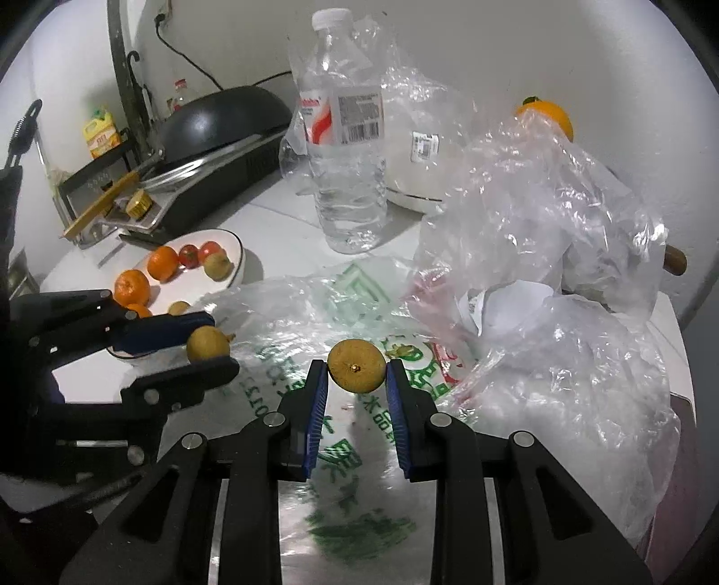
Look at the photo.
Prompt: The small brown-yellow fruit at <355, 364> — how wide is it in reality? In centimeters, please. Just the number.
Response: 2.4

